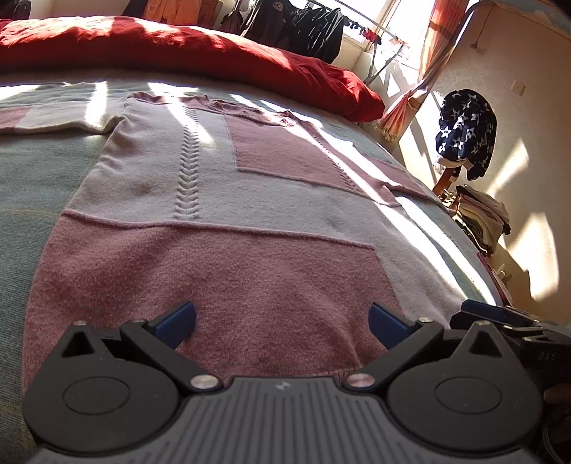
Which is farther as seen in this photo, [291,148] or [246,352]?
[291,148]

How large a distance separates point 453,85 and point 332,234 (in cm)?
193.0

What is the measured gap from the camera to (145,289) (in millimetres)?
147

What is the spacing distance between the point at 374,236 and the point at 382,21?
10.083 ft

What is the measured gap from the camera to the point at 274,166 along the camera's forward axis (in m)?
0.322

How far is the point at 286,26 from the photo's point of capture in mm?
1707

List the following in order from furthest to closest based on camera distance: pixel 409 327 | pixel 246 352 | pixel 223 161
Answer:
pixel 223 161
pixel 246 352
pixel 409 327

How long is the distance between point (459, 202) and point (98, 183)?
50.20 inches

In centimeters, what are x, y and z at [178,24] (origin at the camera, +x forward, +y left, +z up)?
(117.3, 65.9, 137.3)

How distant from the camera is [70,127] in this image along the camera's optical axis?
0.763 feet

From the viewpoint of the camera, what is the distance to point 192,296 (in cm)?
15.6

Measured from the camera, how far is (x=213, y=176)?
0.261m

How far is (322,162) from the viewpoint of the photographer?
0.395 m

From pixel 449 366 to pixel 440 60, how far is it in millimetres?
2230

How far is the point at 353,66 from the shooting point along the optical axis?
7.836 feet

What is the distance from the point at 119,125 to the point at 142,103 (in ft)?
0.410

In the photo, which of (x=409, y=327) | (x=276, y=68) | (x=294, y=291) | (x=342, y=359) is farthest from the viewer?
(x=276, y=68)

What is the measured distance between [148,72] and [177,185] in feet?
1.821

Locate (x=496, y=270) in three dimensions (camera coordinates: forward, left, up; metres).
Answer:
(1.172, -1.250, -0.173)

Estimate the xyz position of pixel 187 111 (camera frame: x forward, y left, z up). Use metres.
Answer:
(0.373, 0.152, 0.208)

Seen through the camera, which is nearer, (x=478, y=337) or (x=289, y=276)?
(x=478, y=337)

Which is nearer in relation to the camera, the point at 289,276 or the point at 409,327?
the point at 409,327

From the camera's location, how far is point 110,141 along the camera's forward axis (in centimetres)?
22.4
